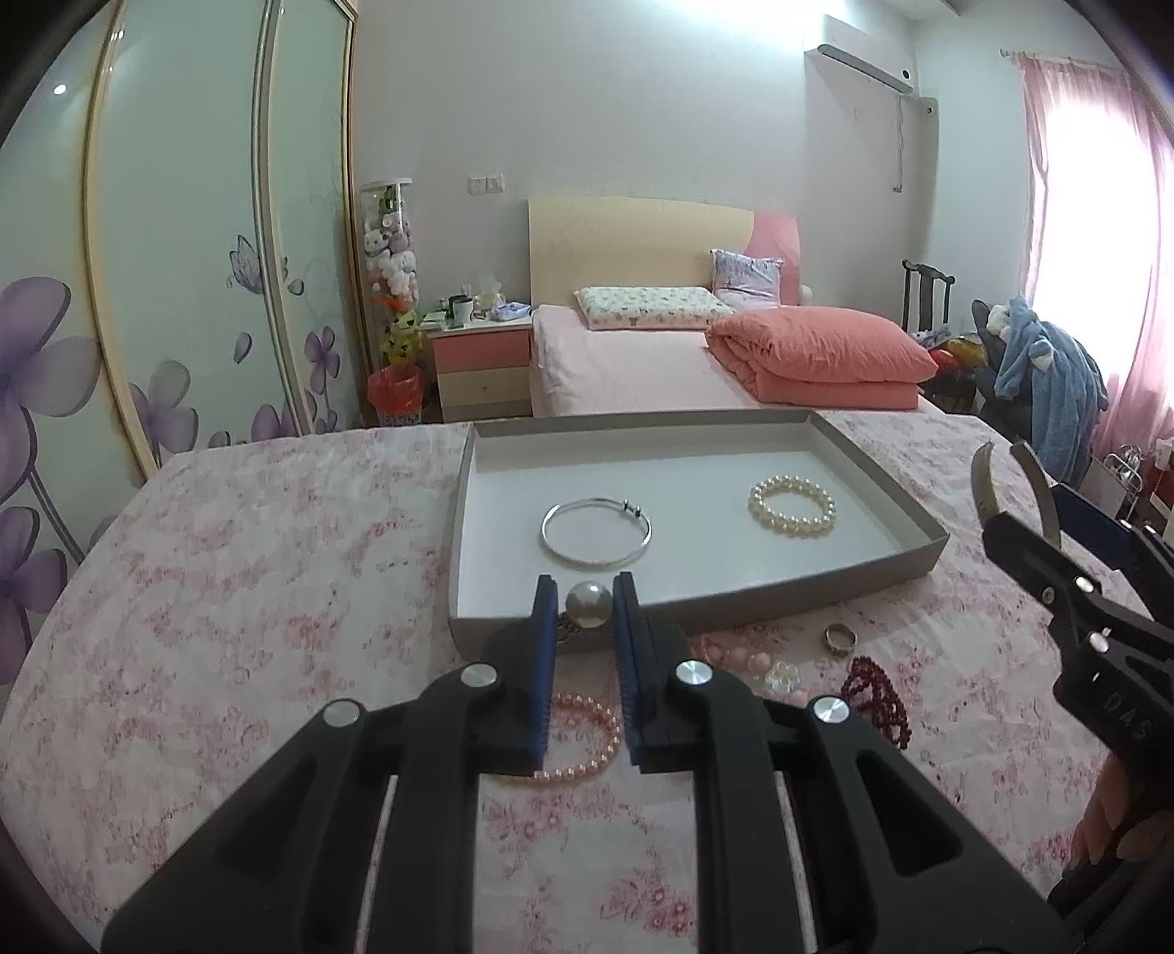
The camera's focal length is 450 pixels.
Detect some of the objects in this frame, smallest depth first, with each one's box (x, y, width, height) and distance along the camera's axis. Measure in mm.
1. pink pearl bracelet: [527, 693, 94, 91]; 189 mm
2. silver ring: [823, 623, 35, 35]; 220 mm
3. gray white tray: [449, 409, 500, 249]; 274 mm
4. white pearl bracelet: [748, 475, 88, 61]; 306 mm
5. pink folded quilt: [706, 307, 231, 102]; 1141 mm
6. pink nightstand: [428, 317, 104, 106]; 1938 mm

